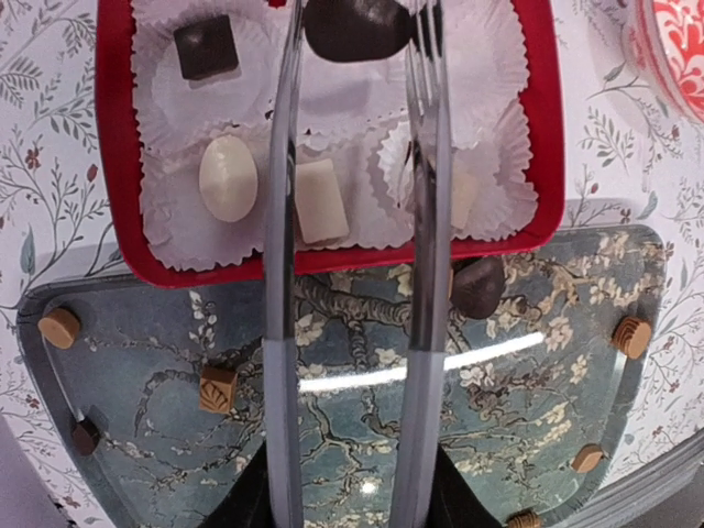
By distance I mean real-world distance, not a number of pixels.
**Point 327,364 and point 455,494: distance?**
Around 14.6 cm

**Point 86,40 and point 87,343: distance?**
Around 18.0 cm

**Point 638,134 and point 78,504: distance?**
Around 55.1 cm

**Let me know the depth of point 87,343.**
Around 19.0 cm

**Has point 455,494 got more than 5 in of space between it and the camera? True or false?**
False

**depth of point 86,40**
Around 14.8 cm

